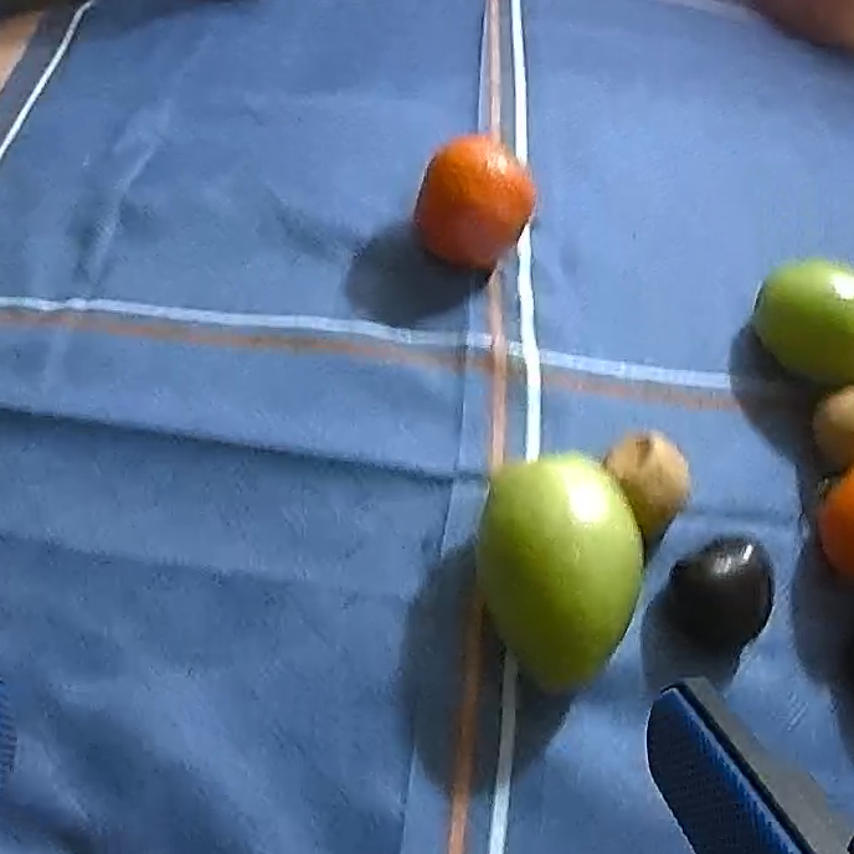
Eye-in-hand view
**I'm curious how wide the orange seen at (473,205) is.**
0.032 m

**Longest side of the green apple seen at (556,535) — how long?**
0.053 m

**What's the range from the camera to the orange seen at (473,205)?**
0.202 m

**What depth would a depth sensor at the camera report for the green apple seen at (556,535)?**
0.156 m

